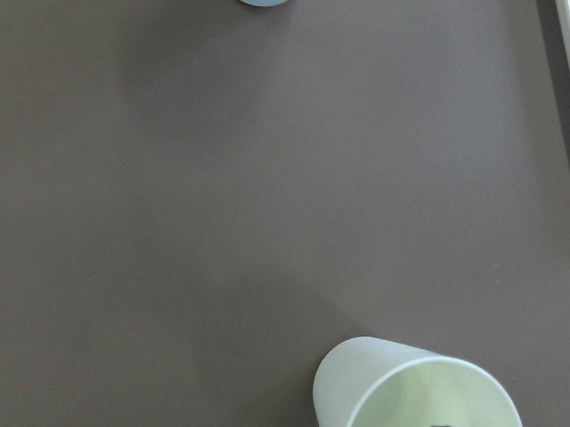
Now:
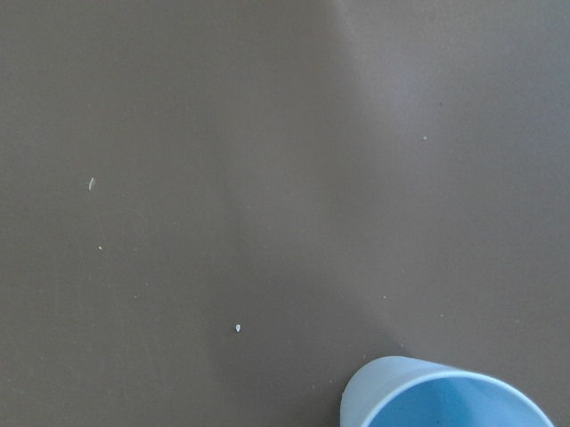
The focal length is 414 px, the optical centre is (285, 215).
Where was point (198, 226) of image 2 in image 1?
out of view
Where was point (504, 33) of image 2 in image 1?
out of view
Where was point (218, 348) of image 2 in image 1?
out of view
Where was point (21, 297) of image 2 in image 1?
out of view
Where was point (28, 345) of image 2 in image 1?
out of view
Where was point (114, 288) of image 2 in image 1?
out of view
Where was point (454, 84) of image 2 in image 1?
out of view
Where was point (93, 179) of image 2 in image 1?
out of view
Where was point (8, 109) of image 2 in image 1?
out of view
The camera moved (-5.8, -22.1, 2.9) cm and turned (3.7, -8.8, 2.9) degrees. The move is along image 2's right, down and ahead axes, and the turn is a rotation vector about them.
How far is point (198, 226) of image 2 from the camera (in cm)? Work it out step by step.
Match in image 1: out of view, so can't triangulate
Estimated depth: about 21.8 cm
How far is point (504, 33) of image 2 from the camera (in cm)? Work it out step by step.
Match in image 1: out of view, so can't triangulate
Estimated depth: about 23.6 cm
